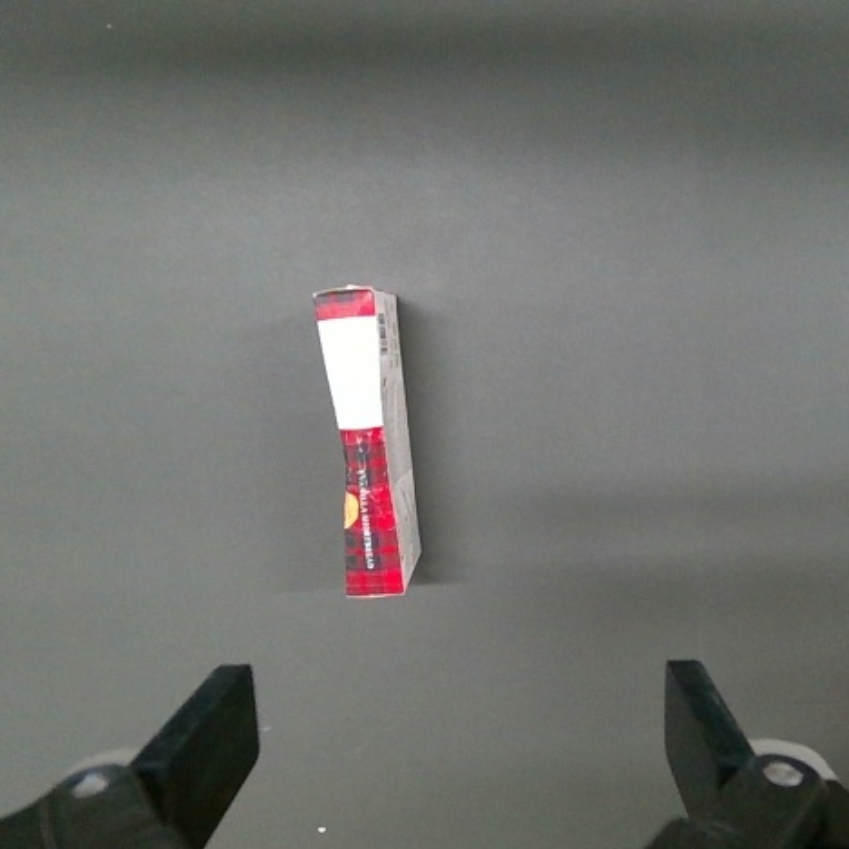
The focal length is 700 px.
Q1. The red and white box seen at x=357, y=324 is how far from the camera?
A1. 44.0 centimeters

